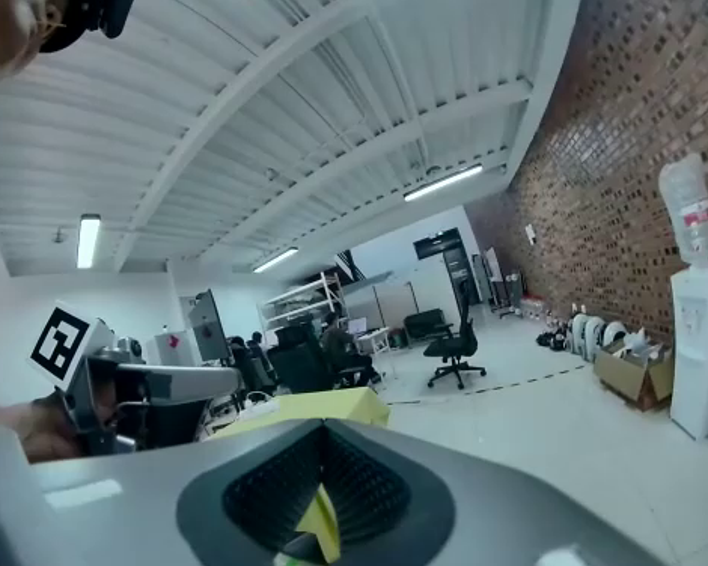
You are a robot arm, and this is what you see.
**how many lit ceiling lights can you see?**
Three

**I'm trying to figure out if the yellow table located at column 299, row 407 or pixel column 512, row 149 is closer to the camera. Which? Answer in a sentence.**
Of the two, the yellow table located at column 299, row 407 and pixel column 512, row 149, the one nearest the camera is the yellow table located at column 299, row 407.

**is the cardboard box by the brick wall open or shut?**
Open, with stuff inside

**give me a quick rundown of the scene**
An indoor workspace seen through a wide-angle lens, with a white ribbed ceiling, a pale shiny floor and a brick wall on the right. Desks, office chairs and a seated person are towards the middle, with a water dispenser and a cardboard box along the right side. The gripper fills the bottom of the frame, and another device with a black and white square marker is on the left.

